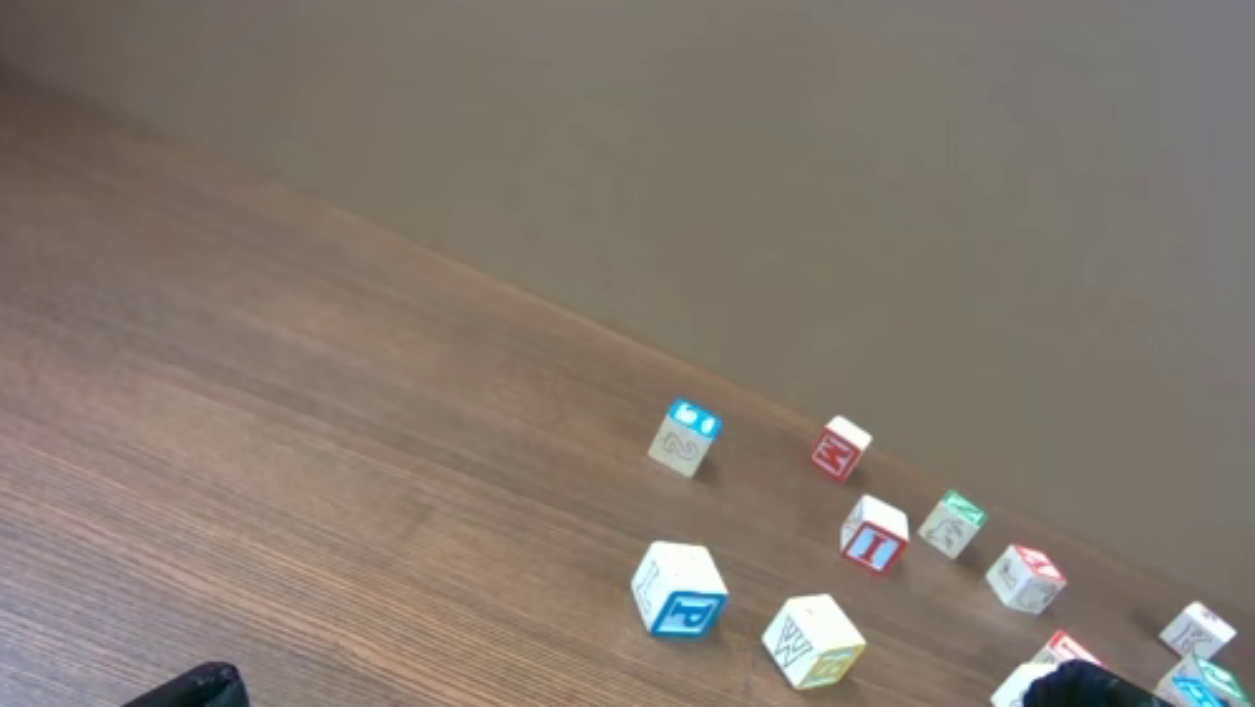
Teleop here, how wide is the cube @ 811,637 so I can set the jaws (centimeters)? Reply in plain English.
Width-wise, the cube @ 811,637 comes in at 3.7 centimeters.
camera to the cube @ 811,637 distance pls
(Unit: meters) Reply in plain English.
The z-distance from the camera to the cube @ 811,637 is 0.367 meters.
